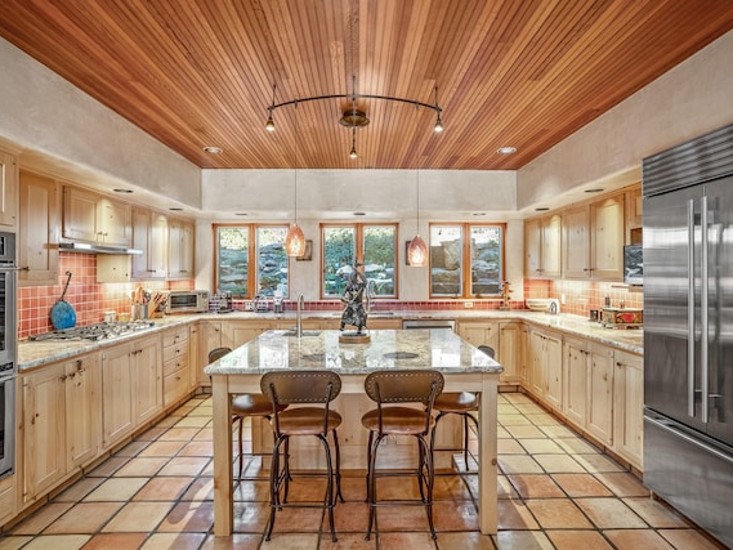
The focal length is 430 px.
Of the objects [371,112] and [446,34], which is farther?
[371,112]

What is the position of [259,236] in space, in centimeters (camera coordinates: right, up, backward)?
(-154, 55, -619)

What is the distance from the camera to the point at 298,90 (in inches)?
118

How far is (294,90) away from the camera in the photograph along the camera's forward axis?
2.99 m

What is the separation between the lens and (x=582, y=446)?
3.68 m

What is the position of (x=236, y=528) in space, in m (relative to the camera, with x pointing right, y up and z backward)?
(-0.75, -1.46, -2.48)

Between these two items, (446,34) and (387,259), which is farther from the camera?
(387,259)

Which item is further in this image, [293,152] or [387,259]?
[387,259]

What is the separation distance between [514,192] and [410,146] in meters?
1.78

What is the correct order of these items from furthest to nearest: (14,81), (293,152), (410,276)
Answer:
(410,276), (293,152), (14,81)

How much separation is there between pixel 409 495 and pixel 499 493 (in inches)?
23.9

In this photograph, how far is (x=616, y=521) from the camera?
2569mm

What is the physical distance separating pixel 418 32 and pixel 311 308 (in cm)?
433

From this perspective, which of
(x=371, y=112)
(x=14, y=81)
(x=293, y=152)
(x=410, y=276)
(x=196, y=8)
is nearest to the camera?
(x=196, y=8)

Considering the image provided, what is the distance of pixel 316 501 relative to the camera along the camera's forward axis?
2.76m

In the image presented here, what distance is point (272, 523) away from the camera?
2421 millimetres

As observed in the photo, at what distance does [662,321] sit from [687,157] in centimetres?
96

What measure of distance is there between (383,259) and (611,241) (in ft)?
9.86

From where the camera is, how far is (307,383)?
2287 millimetres

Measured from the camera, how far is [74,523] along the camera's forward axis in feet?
8.36

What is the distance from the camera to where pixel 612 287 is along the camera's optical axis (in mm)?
4606

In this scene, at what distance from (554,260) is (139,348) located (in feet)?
15.0

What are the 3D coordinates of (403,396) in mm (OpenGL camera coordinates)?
(202, -654, -2328)
